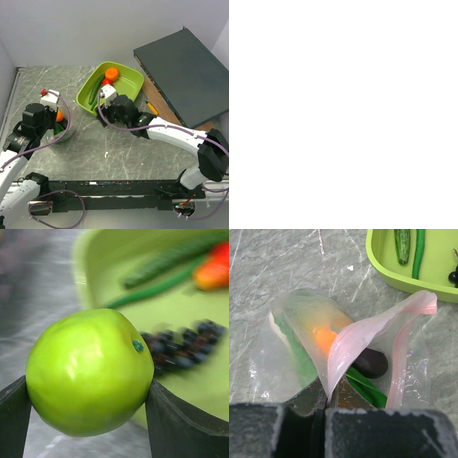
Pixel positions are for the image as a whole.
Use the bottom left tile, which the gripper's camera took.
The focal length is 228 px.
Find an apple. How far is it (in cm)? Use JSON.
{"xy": [89, 371], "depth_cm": 11.1}
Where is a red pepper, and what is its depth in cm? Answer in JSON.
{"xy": [224, 265], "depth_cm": 31.8}
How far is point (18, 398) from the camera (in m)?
0.117
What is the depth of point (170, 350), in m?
0.294
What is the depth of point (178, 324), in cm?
33.8
